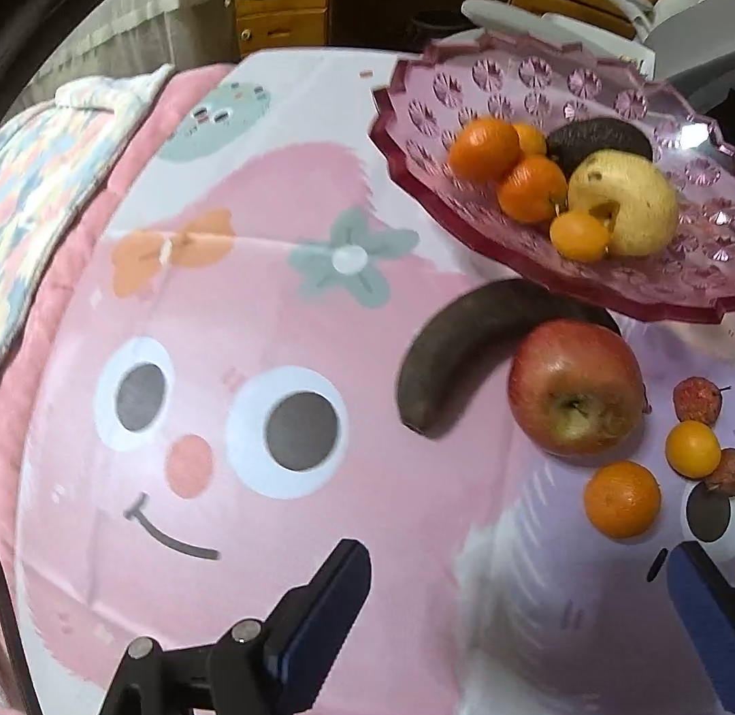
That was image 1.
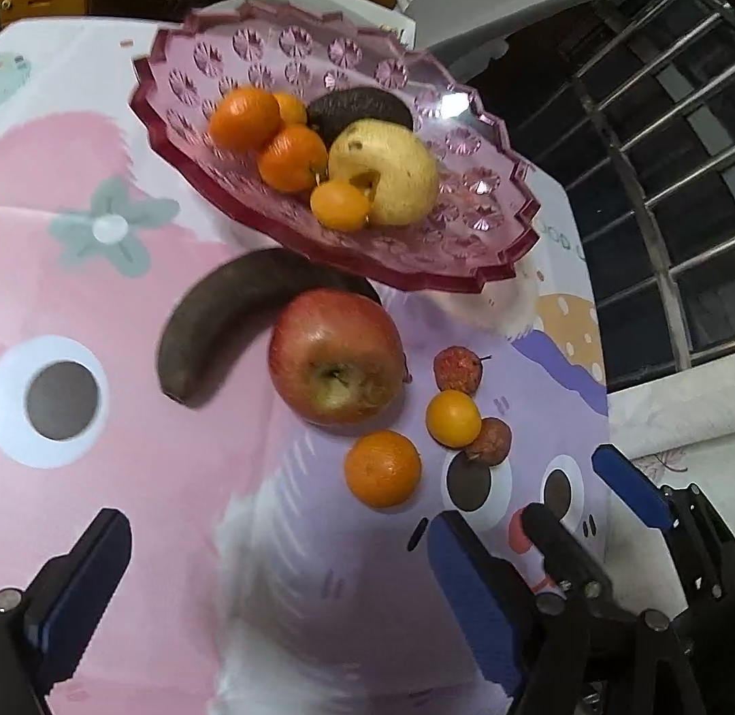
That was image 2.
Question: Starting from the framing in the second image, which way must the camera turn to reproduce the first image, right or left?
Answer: left

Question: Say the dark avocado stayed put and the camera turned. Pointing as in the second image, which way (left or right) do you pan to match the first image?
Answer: left

